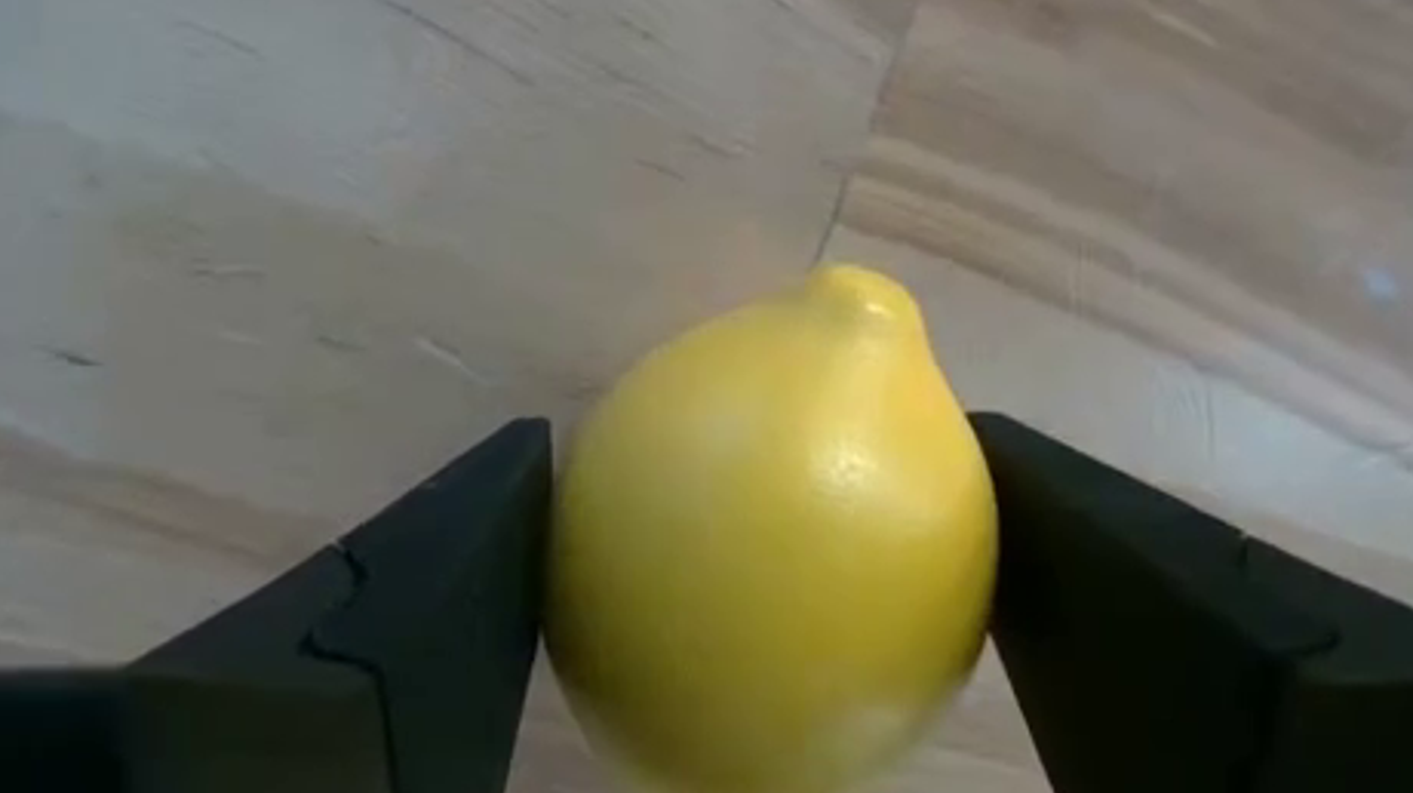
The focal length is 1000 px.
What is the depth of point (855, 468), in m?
0.09
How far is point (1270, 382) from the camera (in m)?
0.13
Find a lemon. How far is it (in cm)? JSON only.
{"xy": [775, 514], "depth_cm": 8.4}
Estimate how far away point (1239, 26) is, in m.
0.12
